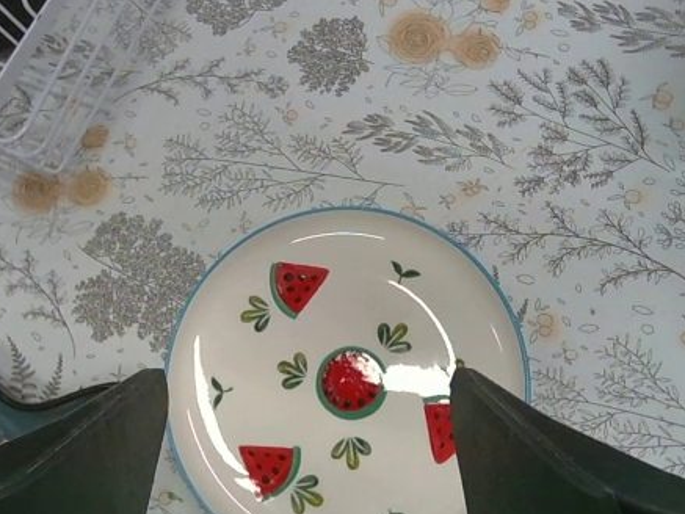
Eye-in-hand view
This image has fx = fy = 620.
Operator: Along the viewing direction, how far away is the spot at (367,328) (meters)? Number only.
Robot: 0.359
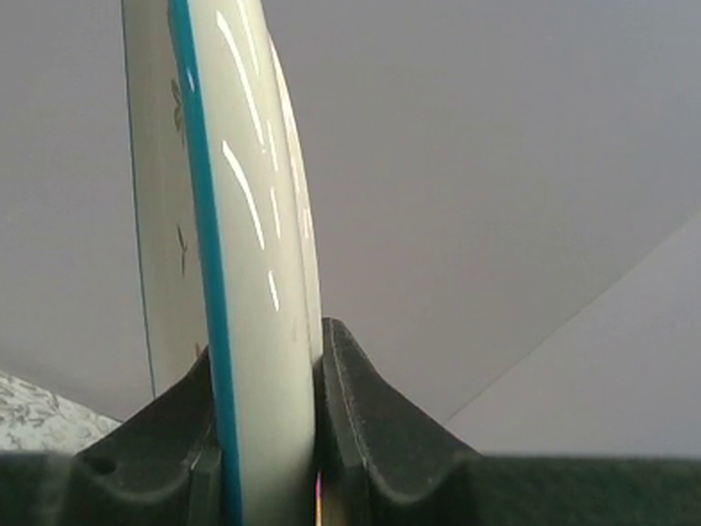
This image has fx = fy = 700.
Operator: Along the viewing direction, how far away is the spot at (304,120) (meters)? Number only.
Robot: 0.601
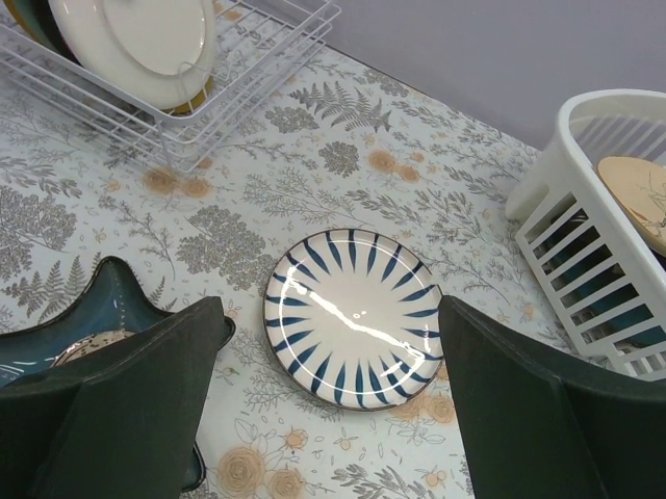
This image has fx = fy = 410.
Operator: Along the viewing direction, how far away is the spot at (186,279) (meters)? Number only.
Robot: 0.429
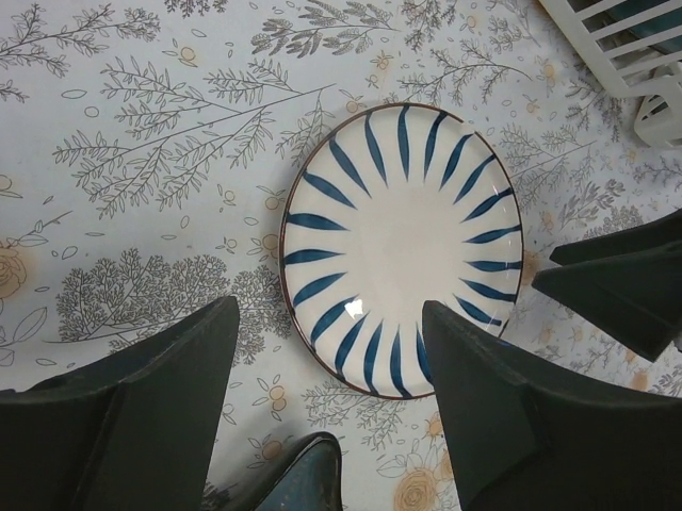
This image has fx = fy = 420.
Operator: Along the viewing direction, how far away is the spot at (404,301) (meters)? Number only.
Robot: 0.297
